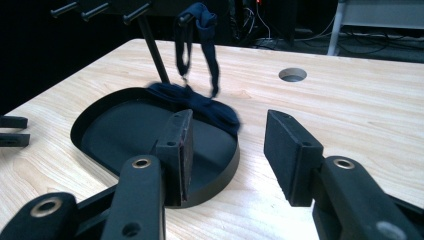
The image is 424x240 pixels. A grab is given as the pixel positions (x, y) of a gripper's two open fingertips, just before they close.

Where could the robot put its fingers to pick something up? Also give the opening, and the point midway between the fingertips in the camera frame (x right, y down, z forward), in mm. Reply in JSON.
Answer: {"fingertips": [[98, 178], [114, 164]], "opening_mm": 26, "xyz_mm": [-146, 72, 302]}

